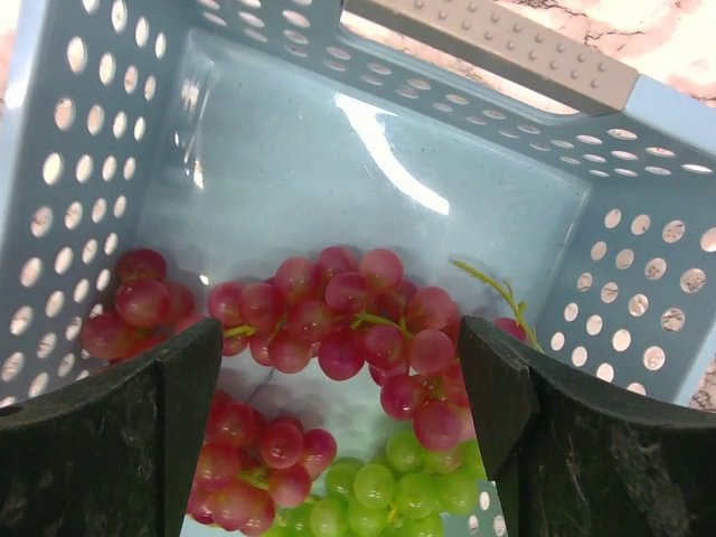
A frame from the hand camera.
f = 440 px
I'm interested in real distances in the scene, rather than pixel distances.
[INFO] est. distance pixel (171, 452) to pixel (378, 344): 3.3 in
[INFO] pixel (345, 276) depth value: 6.7 in
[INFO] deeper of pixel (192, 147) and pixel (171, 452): pixel (192, 147)
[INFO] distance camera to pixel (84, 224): 5.7 in
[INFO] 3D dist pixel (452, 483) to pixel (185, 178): 6.8 in
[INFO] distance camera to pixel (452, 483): 7.4 in
